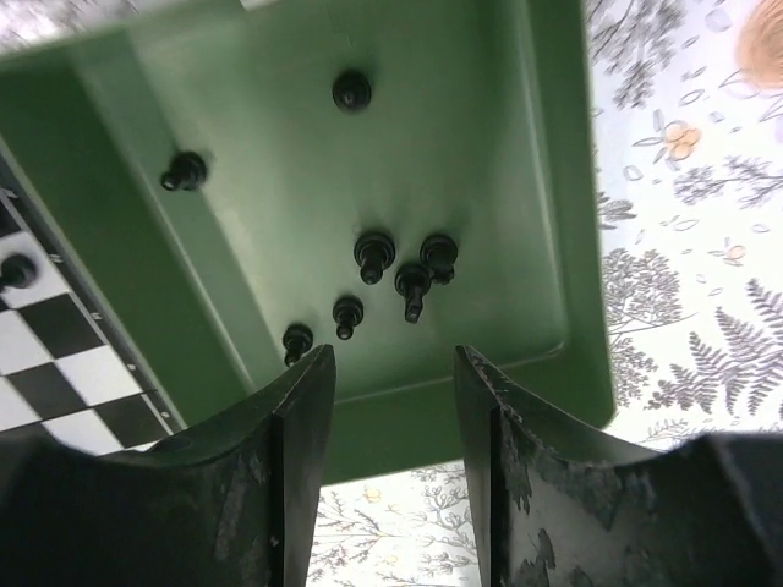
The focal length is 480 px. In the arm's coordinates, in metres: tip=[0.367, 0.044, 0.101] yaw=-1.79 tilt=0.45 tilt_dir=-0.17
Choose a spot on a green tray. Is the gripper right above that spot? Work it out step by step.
Green tray: pixel (469, 146)
Spot straight below the gripper: (396, 263)
Gap right in the picture ≈ 0.032 m
Gap up in the picture ≈ 0.054 m
Picture right, in the arm's axes = (cos(yaw), sin(yaw)) = (cos(-1.79), sin(-1.79)) = (-0.217, -0.976)
Picture up, in the arm's axes = (-sin(yaw), cos(yaw)) = (0.976, -0.217)
Move = gap right × picture right + gap up × picture up = 0.032 × (-0.217, -0.976) + 0.054 × (0.976, -0.217) = (0.046, -0.043) m
Goal = tip + move = (0.367, 0.044) + (0.046, -0.043) = (0.413, 0.001) m
Distance to move = √(0.046² + (-0.043)²) = 0.063 m
Lined up (within 0.02 m)? 0.063 ≥ 0.02, so no
